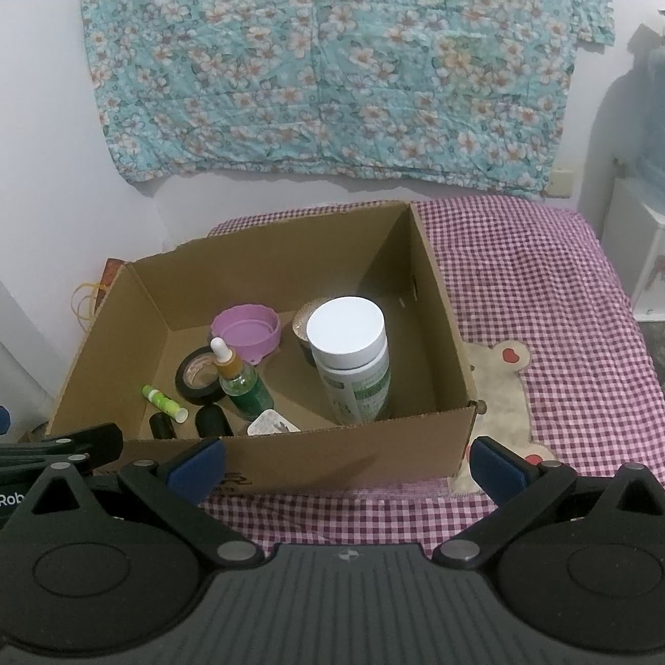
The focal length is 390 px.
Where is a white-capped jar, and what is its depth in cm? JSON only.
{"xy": [347, 329], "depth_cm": 24.8}
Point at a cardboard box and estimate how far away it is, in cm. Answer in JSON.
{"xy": [162, 301], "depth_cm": 39.7}
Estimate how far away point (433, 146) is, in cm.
81.2
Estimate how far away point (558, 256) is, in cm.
38.1
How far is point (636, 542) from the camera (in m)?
0.047
